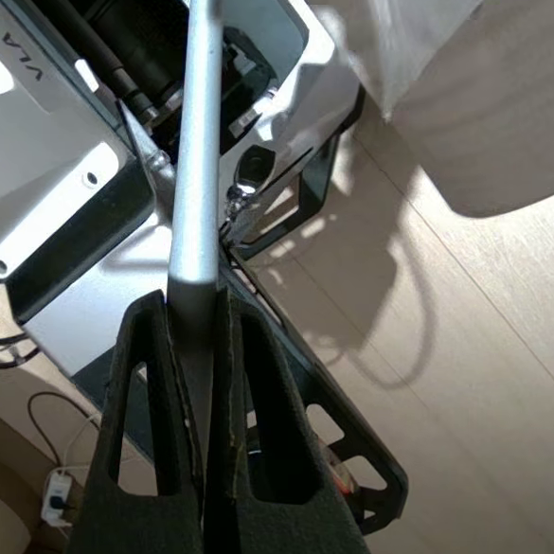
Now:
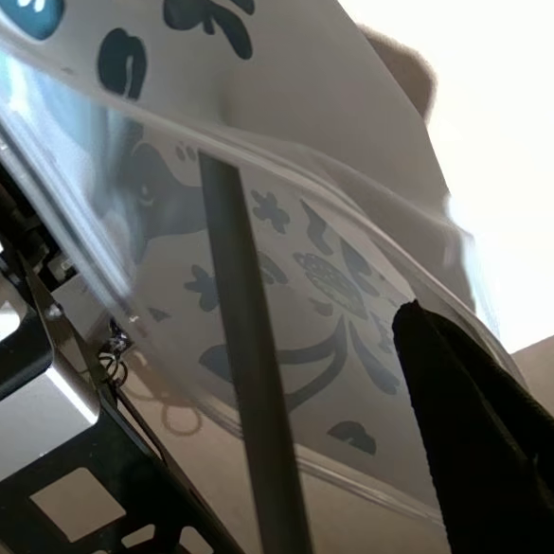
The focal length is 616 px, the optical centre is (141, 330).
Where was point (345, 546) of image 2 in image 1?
[512, 488]
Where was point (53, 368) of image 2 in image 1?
[153, 219]
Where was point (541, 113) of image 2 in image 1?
out of view
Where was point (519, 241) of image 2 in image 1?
out of view
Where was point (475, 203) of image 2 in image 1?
out of view
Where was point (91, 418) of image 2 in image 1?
[199, 274]
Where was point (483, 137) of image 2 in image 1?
out of view
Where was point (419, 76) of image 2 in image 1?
out of view
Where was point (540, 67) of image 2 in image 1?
out of view
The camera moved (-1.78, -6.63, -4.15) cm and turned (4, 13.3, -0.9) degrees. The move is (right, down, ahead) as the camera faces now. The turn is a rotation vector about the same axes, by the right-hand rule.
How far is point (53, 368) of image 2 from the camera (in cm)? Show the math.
Match in image 1: (153, 219)
Lens distortion: small
Corrected for the turn = (153, 219) rotated by (-4, -13.3, 0.9) degrees = (10, 260)
Parallax in y = 260 - 368 = -108 px
Pixels from centre = 260 - 330 = -70 px
Depth = (focal length * move down - pixels from centre * move ahead) / parallax = (616 * (-6.63) - (-70) * (-4.15)) / (-108) = (-4084.08 - 290.5) / (-108) = -4374.58 / (-108) = 40.5 cm
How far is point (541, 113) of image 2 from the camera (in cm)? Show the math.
Match in image 1: out of view, so can't triangulate
Depth: about 21.3 cm
